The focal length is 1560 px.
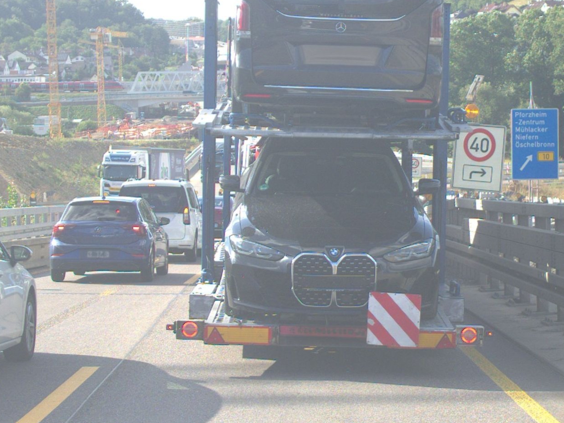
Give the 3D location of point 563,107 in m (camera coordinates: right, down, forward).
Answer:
(11.95, -4.40, 65.95)

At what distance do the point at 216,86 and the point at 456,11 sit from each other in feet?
11.7

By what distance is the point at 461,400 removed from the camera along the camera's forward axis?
11609 millimetres

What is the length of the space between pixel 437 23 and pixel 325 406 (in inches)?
138

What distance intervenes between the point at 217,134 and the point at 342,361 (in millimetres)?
2290

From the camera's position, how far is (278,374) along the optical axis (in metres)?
13.1

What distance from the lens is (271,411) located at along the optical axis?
36.3 ft

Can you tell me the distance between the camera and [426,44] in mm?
12898

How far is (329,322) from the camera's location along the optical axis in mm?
14087

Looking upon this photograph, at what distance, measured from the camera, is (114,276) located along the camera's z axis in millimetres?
27417

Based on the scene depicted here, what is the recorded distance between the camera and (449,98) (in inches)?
513

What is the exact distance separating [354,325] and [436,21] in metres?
2.86

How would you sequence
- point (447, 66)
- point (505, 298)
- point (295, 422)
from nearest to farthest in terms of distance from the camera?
1. point (295, 422)
2. point (447, 66)
3. point (505, 298)

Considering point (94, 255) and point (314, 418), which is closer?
point (314, 418)

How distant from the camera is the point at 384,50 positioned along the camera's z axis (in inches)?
510

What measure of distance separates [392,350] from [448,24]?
2.80 m

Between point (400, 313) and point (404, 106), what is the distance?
180 cm

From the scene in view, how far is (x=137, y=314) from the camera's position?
18955 millimetres

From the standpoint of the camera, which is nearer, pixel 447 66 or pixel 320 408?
pixel 320 408

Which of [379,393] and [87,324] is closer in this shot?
[379,393]

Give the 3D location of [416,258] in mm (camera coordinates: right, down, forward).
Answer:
(1098, 383, 12714)

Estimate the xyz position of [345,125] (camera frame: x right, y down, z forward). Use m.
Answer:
(0.57, -0.76, 14.02)

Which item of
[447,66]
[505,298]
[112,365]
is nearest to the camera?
[447,66]
